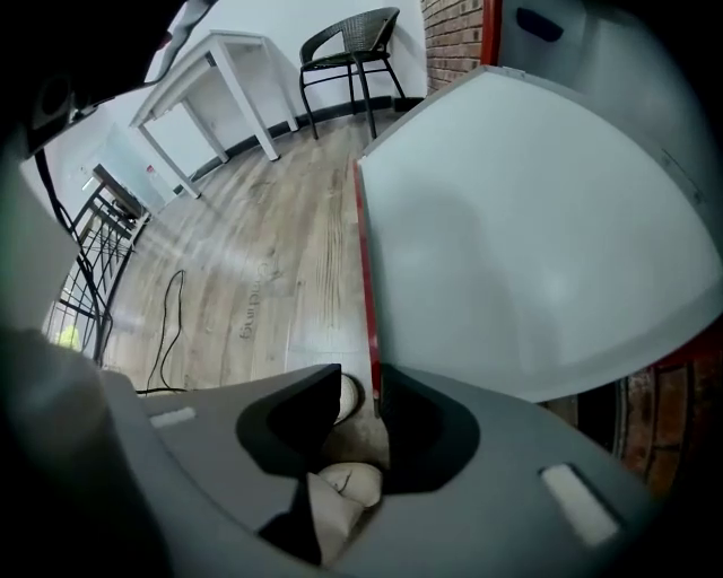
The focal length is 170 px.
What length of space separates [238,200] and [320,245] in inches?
23.51

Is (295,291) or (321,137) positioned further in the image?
(321,137)

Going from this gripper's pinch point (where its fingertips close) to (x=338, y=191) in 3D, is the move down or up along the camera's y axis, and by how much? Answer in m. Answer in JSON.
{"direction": "up", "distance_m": 0.351}

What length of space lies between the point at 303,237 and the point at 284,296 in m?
0.17

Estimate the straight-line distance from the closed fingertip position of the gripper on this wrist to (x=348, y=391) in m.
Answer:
0.19

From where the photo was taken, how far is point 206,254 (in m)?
0.52

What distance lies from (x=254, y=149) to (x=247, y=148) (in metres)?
0.15

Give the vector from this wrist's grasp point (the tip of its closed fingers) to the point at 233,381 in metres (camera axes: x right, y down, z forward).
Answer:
(-0.286, 0.169, 0.195)

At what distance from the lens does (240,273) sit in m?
0.43

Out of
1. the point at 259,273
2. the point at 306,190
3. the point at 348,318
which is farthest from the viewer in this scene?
the point at 306,190

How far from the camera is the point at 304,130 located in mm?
957

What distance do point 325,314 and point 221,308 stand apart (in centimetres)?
32.0

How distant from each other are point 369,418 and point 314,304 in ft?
0.79

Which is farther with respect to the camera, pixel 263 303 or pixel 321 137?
pixel 321 137

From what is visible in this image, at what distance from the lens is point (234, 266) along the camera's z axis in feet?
1.49

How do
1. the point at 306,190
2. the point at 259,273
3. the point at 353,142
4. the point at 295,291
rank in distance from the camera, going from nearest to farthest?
1. the point at 295,291
2. the point at 259,273
3. the point at 306,190
4. the point at 353,142

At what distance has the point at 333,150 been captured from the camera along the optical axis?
67.2 centimetres

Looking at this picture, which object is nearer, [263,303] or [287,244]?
[263,303]

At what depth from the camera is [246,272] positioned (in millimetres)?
429

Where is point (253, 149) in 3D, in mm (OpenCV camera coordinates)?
(-886, -1092, 1036)

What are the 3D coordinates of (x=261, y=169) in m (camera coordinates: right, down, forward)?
(-0.555, -0.625, 0.756)

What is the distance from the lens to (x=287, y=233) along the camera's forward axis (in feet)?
1.52

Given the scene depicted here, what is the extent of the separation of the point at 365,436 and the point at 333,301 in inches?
10.08

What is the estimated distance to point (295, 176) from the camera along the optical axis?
61.8 centimetres

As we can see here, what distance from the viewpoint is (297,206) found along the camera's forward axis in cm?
51.5

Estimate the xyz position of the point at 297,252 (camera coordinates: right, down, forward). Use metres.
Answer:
(-0.168, -0.081, 0.423)
